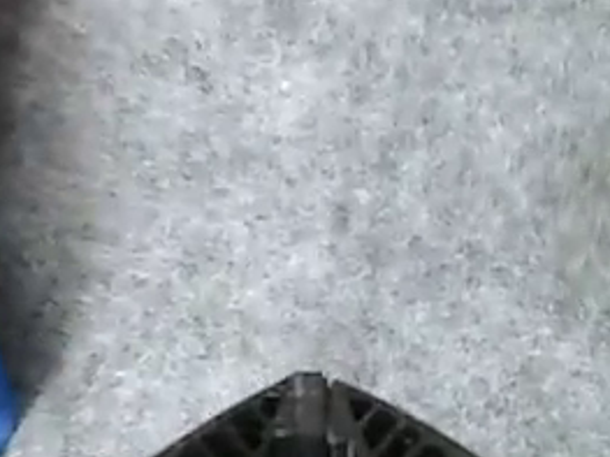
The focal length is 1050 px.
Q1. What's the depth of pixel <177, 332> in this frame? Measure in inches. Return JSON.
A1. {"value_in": 7.3}

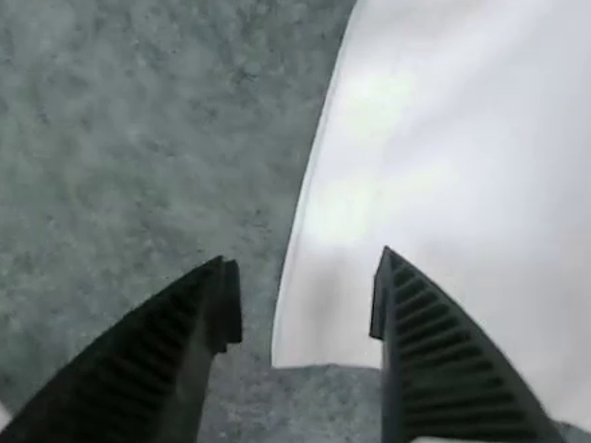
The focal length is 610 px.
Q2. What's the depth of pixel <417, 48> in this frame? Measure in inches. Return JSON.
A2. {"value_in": 5.1}

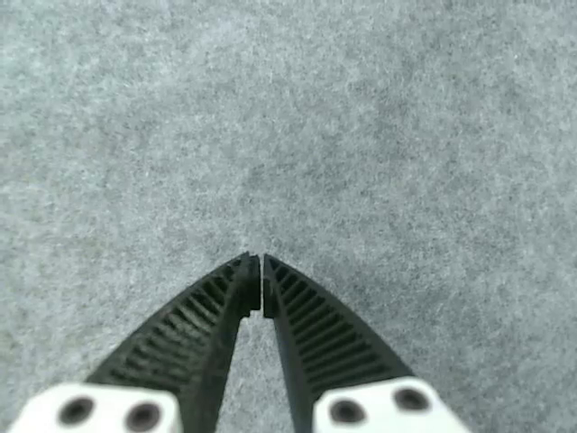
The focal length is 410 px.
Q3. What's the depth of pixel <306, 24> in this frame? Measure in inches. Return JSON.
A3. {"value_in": 6.1}

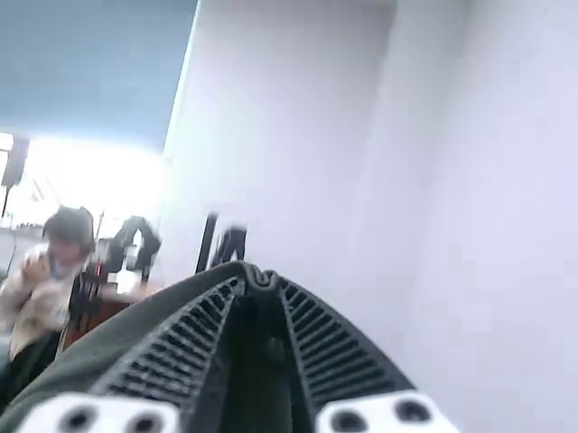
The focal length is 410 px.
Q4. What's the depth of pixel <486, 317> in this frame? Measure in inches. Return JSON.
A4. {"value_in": 39.5}

